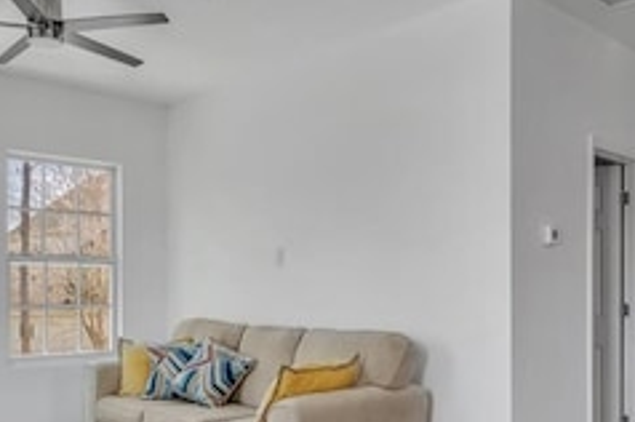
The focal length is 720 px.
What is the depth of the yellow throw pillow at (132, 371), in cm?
453.1
